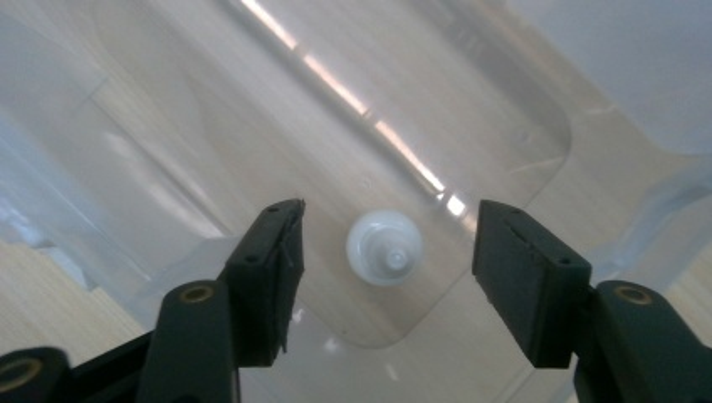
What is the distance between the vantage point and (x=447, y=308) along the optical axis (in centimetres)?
19.8

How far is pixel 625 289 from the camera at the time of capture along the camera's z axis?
2.70 inches

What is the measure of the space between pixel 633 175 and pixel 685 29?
8.6 cm

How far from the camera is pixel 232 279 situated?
0.231 ft

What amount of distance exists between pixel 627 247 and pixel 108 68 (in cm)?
29.9

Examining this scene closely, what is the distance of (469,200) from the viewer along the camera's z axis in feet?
0.65

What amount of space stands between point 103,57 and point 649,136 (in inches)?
11.86

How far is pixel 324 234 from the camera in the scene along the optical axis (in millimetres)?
197

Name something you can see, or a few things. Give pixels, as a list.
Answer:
- small white bottle (385,247)

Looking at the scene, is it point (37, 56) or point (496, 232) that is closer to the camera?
point (496, 232)

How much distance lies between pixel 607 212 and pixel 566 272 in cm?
16.2

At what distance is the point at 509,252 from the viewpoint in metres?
0.09

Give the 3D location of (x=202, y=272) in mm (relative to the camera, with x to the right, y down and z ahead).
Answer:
(-82, 38, 195)

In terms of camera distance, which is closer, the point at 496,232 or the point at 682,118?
the point at 496,232

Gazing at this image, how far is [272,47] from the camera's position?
197mm

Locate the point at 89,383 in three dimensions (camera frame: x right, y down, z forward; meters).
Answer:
(-0.043, 0.029, 0.058)

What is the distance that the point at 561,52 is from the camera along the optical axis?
20.0 cm
